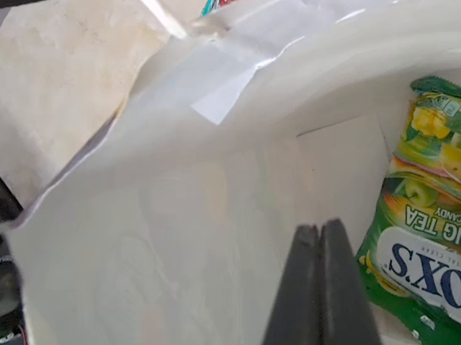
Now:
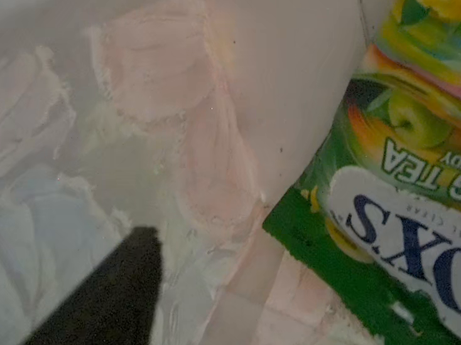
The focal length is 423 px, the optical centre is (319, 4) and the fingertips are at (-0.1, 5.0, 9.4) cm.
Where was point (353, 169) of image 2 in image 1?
[391, 228]
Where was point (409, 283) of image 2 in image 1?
[428, 298]
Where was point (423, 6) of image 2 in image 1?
[416, 129]
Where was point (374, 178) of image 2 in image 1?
[402, 230]
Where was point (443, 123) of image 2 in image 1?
[433, 191]
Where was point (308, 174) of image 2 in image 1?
[364, 245]
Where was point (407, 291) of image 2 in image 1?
[428, 304]
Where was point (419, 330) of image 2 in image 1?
[438, 331]
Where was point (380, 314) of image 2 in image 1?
[417, 324]
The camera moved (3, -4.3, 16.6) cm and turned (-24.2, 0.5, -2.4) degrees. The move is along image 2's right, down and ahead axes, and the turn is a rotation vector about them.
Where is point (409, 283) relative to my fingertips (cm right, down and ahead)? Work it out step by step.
Match in image 1: (428, 298)
Lens distortion: small
With the camera's turn undone = (428, 298) rotated by (24.2, -0.5, 2.4) degrees = (399, 86)
Shift in y = 86 - 283 = -197 px
Pixels from centre = 86 - 4 = 82 px
Depth = (focal length * move down - pixels from centre * move ahead) / shift = (423 * (-4.3) - 82 * 16.6) / (-197) = (-1818.9 - 1361.2) / (-197) = -3180.1 / (-197) = 16.1 cm
Right of the camera: about 3.4 cm
Down from the camera: about 10.0 cm
From the fingertips = (right, down, depth) - fingertips = (3.4, 10.0, 16.1) - (-0.1, 5.0, 9.4) = (3.5, 5.0, 6.7) cm
Between the fingers? no
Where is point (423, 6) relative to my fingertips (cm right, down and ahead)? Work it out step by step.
Match in image 1: (416, 129)
Lens distortion: small, but non-square pixels can throw off triangulation
Depth by eye: about 13.9 cm
Right of the camera = (x - centre x) * depth / focal length = (423 - 319) * 13.9 / 423 = 3.4 cm
Down from the camera = (y - centre y) * depth / focal length = (6 - 4) * 13.9 / 423 = 0.1 cm
From the fingertips = (right, down, depth) - fingertips = (3.4, 0.1, 13.9) - (-0.1, 5.0, 9.4) = (3.5, -4.9, 4.5) cm
Between the fingers? no
